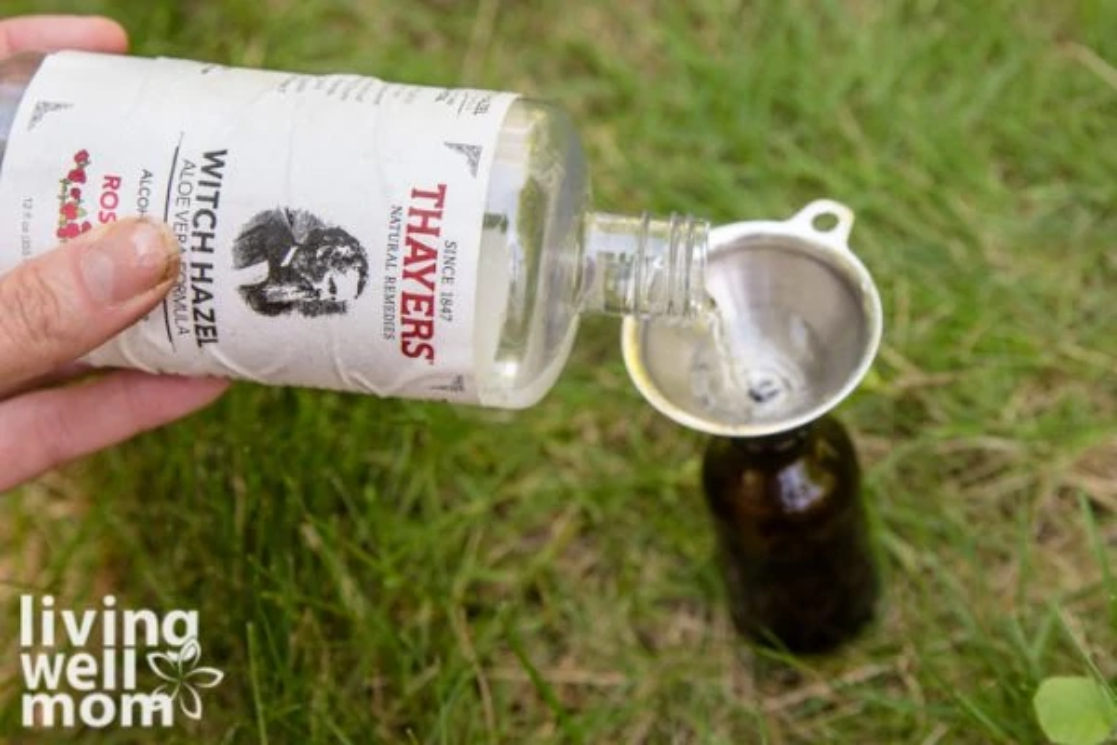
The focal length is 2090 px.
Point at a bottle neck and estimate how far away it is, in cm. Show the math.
Position in the image: (645, 265)
Endpoints: (585, 259), (704, 272)
Apparent size = √((704 − 585)² + (272 − 259)²) = 120 px
Real size ≈ 2.7 cm
Depth = focal length × real size / apparent size = 2090 × 2.7 / 120 = 47.0 cm
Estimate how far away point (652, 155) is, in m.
0.621
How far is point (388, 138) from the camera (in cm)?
43.8
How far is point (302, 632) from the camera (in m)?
0.525
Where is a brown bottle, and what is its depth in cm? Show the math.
Position in the image: (792, 535)
Endpoints: (771, 436), (818, 650)
Apparent size = √((818 − 771)² + (650 − 436)²) = 219 px
Real size ≈ 5.3 cm
Depth = focal length × real size / apparent size = 2090 × 5.3 / 219 = 50.6 cm
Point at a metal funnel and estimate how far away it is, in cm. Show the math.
Position in the image: (764, 330)
Endpoints: (659, 410), (855, 257)
Apparent size = √((855 − 659)² + (410 − 257)²) = 249 px
Real size ≈ 5.9 cm
Depth = focal length × real size / apparent size = 2090 × 5.9 / 249 = 49.5 cm
